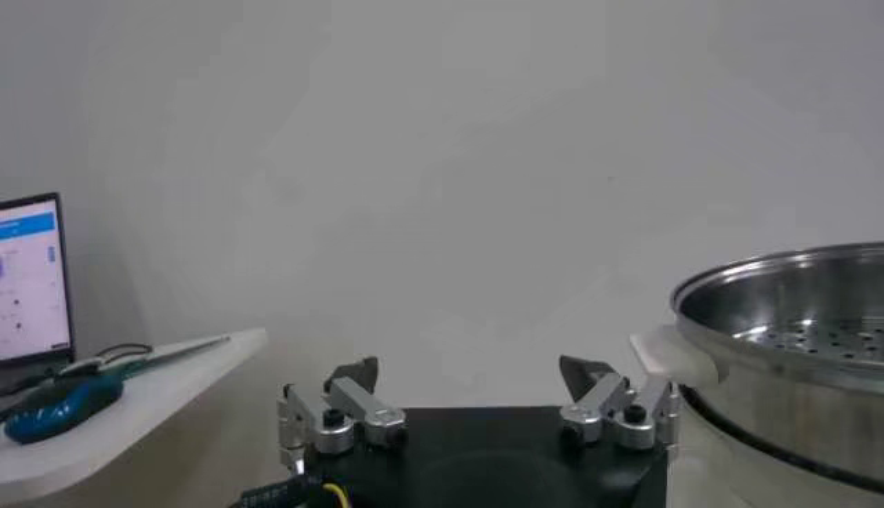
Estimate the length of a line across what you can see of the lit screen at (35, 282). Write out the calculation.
True size ≈ 21.1 cm
Edges: (35, 204), (35, 354)
Size in the image = 354 − 204 = 150 px
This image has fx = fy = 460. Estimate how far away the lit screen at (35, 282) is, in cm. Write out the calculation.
Depth = focal length × true size / size in the image = 460 × 21.1 / 150 = 64.7 cm
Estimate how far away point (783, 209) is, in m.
0.61
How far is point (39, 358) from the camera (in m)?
0.63
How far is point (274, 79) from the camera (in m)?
0.64
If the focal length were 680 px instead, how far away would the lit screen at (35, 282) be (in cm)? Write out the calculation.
Depth = focal length × true size / size in the image = 680 × 21.1 / 150 = 95.7 cm
